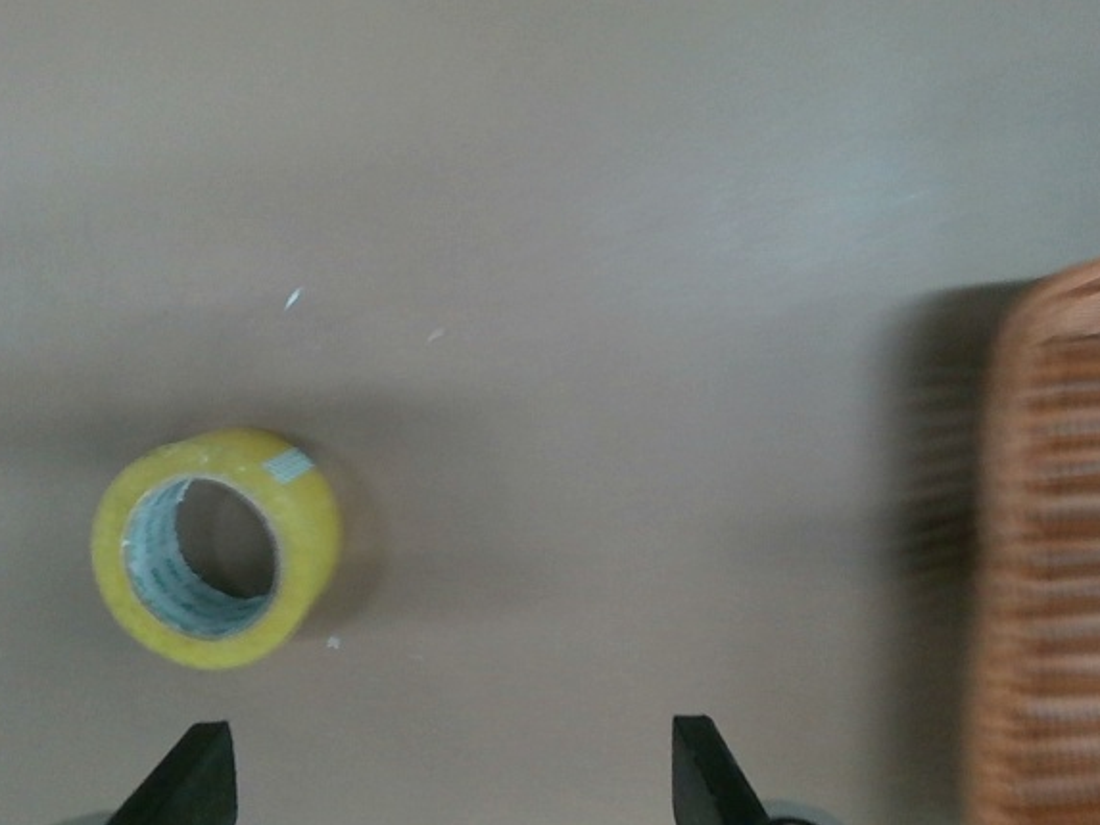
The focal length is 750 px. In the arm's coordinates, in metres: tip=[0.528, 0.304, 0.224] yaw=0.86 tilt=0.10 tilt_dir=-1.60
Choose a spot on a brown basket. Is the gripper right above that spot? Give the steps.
Brown basket: pixel (1039, 776)
Going straight down, the gripper lands at: (510, 505)
Error right in the picture ≈ 0.267 m
Error up in the picture ≈ -0.140 m
Picture right, in the arm's axes = (cos(yaw), sin(yaw)) = (cos(0.86), sin(0.86)) = (0.652, 0.758)
Picture up, in the arm's axes = (-sin(yaw), cos(yaw)) = (-0.758, 0.652)
Move = error right × picture right + error up × picture up = 0.267 × (0.652, 0.758) + (-0.140) × (-0.758, 0.652) = (0.280, 0.111) m
Target = tip + move = (0.528, 0.304) + (0.280, 0.111) = (0.808, 0.415) m
Length of the move = √(0.280² + 0.111²) = 0.301 m
Lined up (within 0.02 m)? 0.301 ≥ 0.02, so no
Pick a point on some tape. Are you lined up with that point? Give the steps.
Tape: pixel (212, 630)
Going straight down, the gripper lands at: (510, 505)
Error right in the picture ≈ -0.138 m
Error up in the picture ≈ -0.050 m
Picture right, in the arm's axes = (cos(yaw), sin(yaw)) = (cos(0.86), sin(0.86)) = (0.652, 0.758)
Picture up, in the arm's axes = (-sin(yaw), cos(yaw)) = (-0.758, 0.652)
Move = error right × picture right + error up × picture up = -0.138 × (0.652, 0.758) + (-0.050) × (-0.758, 0.652) = (-0.052, -0.137) m
Target = tip + move = (0.528, 0.304) + (-0.052, -0.137) = (0.476, 0.167) m
Length of the move = √((-0.052)² + (-0.137)²) = 0.147 m
Lined up (within 0.02 m)? 0.147 ≥ 0.02, so no
